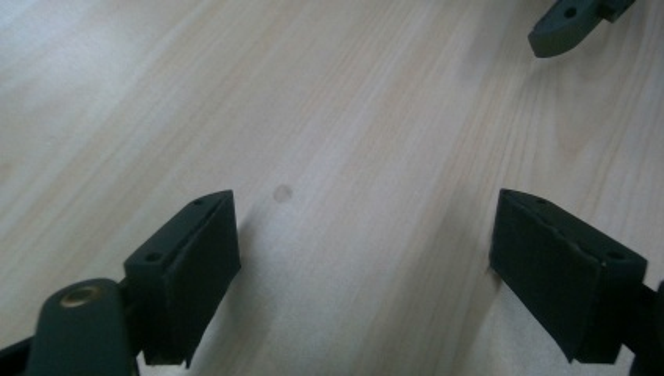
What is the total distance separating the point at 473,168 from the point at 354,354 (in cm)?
7.4

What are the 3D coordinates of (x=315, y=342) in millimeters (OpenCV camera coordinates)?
(-5, 44, 96)

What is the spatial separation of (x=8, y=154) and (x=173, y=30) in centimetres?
7.6

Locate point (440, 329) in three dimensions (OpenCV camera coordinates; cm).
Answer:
(3.2, 4.1, 9.9)

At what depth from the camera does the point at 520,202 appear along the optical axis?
3.17 inches

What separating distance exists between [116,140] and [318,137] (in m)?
0.073

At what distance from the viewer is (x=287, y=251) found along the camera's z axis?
107mm

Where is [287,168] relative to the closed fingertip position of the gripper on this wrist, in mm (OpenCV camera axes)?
(-25, -14, 5)

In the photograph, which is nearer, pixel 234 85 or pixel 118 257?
pixel 118 257

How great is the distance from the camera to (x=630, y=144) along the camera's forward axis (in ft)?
0.416

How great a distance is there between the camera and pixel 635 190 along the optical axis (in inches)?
4.69

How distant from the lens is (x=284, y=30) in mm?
146

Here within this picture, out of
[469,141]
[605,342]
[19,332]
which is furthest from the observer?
[469,141]

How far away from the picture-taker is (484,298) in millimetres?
102

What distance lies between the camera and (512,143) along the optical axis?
125 millimetres

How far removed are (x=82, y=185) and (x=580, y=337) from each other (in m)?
0.143

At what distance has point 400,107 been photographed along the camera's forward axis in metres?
0.131

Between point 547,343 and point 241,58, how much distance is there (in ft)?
0.477

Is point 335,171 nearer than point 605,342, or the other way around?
point 605,342

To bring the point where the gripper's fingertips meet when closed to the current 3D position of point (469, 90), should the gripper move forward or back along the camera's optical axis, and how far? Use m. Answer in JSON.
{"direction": "forward", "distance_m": 0.022}

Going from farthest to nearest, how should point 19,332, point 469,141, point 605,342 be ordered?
point 469,141, point 19,332, point 605,342

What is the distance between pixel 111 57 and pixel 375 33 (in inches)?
4.31

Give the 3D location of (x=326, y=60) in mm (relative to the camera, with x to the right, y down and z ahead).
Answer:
(-2, -52, 139)

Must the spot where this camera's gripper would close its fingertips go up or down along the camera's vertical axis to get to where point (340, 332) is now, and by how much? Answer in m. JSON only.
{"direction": "down", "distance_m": 0.034}

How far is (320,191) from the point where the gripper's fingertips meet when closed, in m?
0.015

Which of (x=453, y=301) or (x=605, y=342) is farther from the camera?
(x=453, y=301)

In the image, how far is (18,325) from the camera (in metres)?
0.095
